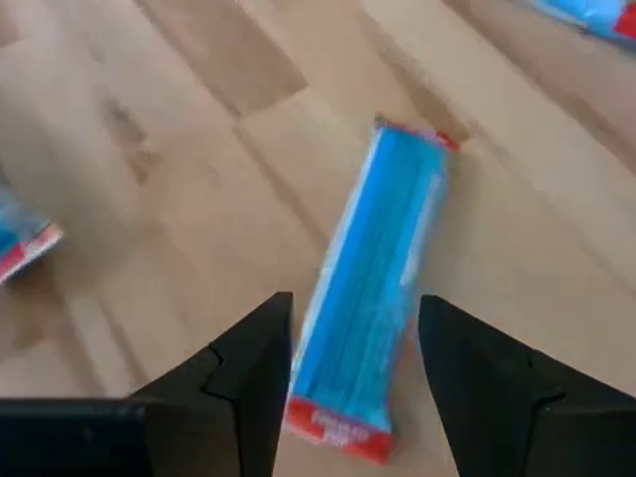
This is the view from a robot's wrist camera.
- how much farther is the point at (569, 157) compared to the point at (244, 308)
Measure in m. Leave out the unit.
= 0.029
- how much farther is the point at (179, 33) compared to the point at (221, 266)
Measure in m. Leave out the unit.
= 0.059
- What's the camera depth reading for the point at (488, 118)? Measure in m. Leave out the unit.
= 0.209
